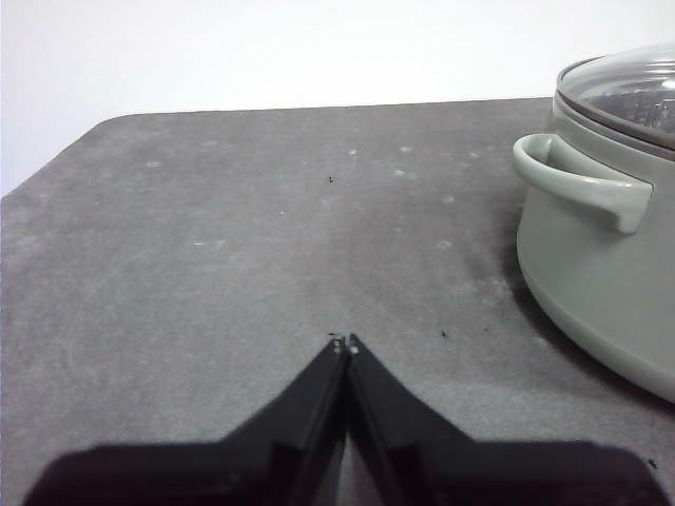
### Looking at this photo, what's the depth of the point at (231,268)? Reply in plain English.
The distance between the camera and the point at (231,268) comes out to 37.8 cm.

### which one is more distant the point at (504,149) or the point at (114,315)
Reply in plain English.
Comparing how far the point at (504,149) and the point at (114,315) are from the camera, the farther is the point at (504,149).

### Under 20 cm from the camera, the point at (128,267)?
No

### Relative to the camera, is the point at (184,280) farther off than the point at (528,381)?
Yes

### Estimate depth: the point at (585,55). Reply in plain English.
The distance between the camera and the point at (585,55) comes out to 74.5 cm.

### So how far is the point at (184,280) from the point at (128,267)? Reply in plain English.
A straight line from the point at (184,280) to the point at (128,267) would be 5.4 cm long.

